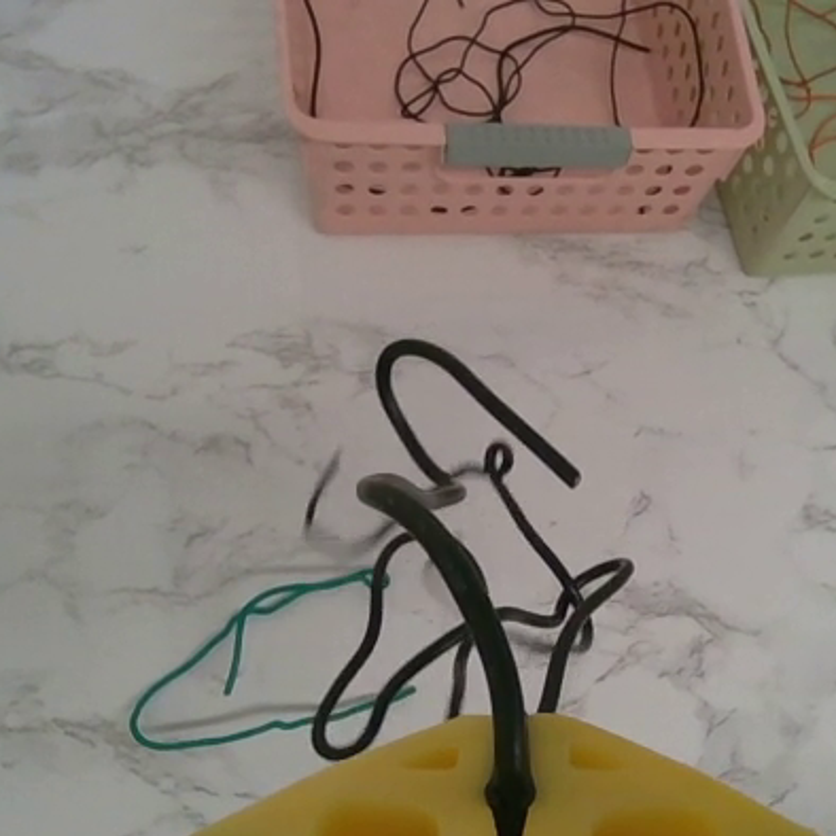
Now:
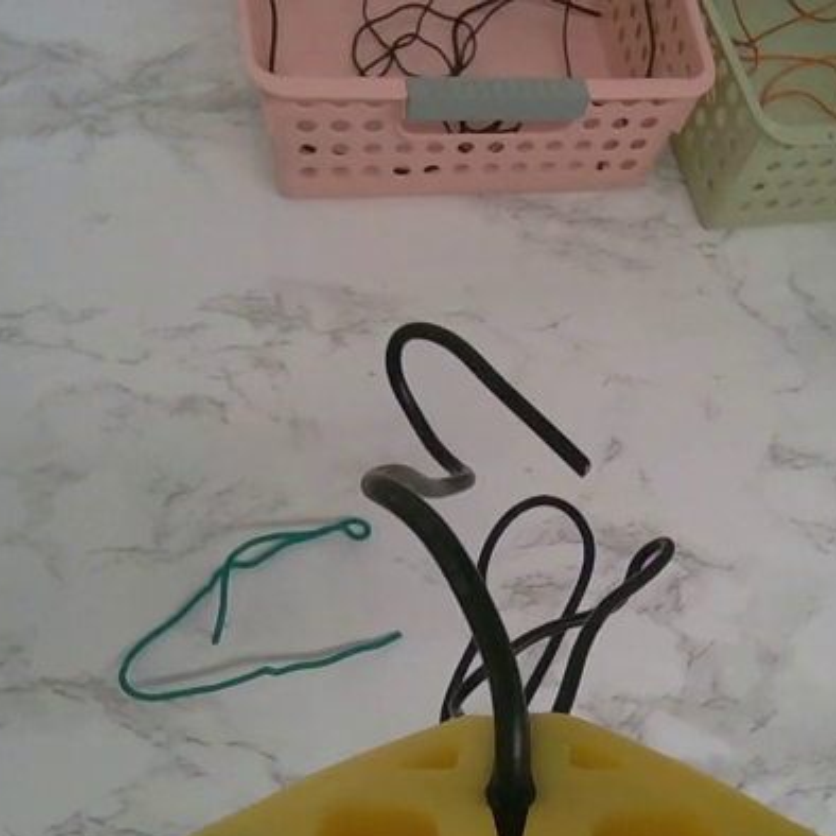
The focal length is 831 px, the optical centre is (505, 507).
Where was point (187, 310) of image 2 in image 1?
[217, 347]
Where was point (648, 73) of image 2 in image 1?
[695, 117]
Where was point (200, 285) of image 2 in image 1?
[231, 321]
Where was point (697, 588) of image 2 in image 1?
[720, 653]
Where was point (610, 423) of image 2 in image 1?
[639, 476]
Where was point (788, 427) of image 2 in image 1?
[823, 487]
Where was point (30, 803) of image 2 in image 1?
out of view
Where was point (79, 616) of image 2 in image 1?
[94, 657]
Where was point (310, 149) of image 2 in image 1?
[348, 188]
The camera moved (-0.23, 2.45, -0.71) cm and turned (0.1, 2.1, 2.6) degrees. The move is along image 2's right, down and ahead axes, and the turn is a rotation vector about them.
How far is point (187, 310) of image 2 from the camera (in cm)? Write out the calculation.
Match in image 1: (217, 347)
Lens distortion: small
Corrected for the turn = (217, 347) rotated by (-0.1, -2.1, -2.6) degrees = (175, 360)
Shift in y = 360 - 310 = 50 px
Pixels from centre = 360 - 507 = -147 px
Depth = (focal length × move down - pixels from centre × move ahead) / shift = (831 × 2.45 - (-147) × (-0.71)) / 50 = (2035.95 - 104.37) / 50 = 1931.58 / 50 = 38.6 cm
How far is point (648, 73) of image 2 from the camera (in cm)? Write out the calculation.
Match in image 1: (695, 117)
Lens distortion: small
Corrected for the turn = (695, 117) rotated by (-0.1, -2.1, -2.6) degrees = (645, 114)
Shift in y = 114 - 73 = 41 px
Pixels from centre = 114 - 507 = -393 px
Depth = (focal length × move down - pixels from centre × move ahead) / shift = (831 × 2.45 - (-393) × (-0.71)) / 41 = (2035.95 - 279.03) / 41 = 1756.92 / 41 = 42.9 cm
